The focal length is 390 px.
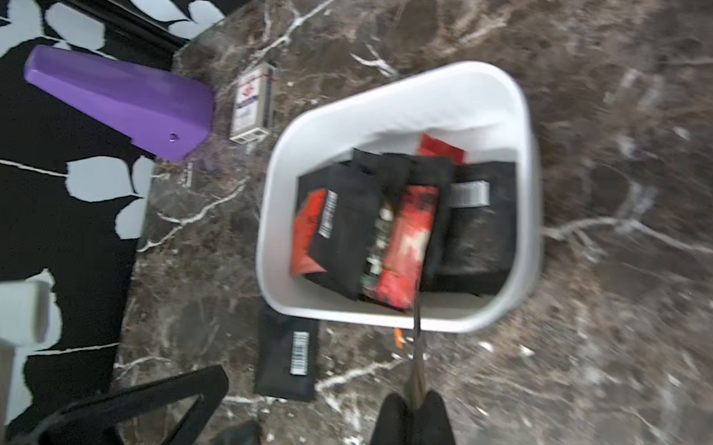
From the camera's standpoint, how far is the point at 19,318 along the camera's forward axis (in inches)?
8.30

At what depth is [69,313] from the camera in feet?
2.156

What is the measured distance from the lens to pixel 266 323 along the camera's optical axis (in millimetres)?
437

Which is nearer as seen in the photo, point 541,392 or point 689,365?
point 689,365

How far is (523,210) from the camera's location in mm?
210

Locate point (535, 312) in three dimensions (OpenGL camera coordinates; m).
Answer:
(0.122, -0.056, -0.259)

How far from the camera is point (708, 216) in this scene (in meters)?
0.201

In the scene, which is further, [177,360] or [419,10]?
[177,360]

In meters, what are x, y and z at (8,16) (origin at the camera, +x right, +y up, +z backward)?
(-0.501, 0.284, -0.616)

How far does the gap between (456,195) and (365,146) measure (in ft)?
0.421

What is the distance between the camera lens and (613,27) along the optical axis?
0.247 metres

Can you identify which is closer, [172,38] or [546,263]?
[546,263]

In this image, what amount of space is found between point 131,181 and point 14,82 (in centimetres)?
19.6

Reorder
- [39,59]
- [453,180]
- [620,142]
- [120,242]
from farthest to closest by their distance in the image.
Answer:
1. [120,242]
2. [39,59]
3. [453,180]
4. [620,142]

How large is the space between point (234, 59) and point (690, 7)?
1.843ft

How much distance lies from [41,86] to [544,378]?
2.005 feet

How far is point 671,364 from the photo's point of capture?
20.6 centimetres

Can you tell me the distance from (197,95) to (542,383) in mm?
568

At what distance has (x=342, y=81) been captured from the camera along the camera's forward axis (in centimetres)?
43.2

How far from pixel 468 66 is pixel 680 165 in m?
0.143

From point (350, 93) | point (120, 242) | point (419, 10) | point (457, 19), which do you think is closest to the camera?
point (457, 19)

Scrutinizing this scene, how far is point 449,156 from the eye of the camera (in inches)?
10.60

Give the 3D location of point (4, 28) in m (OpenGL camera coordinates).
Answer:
(-0.501, 0.266, -0.613)
